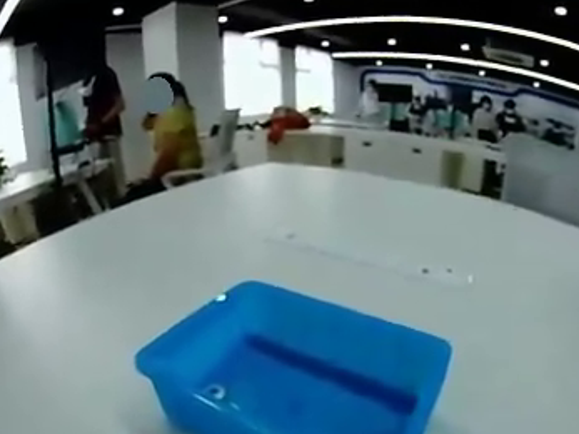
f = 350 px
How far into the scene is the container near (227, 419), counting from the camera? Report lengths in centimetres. 15.5 cm.
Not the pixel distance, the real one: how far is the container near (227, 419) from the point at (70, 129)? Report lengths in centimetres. 175.9 cm.
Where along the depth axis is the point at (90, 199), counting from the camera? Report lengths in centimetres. 202.9 cm.
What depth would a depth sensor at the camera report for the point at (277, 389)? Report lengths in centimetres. 22.4 cm.
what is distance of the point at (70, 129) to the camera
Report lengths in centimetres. 146.6 cm.
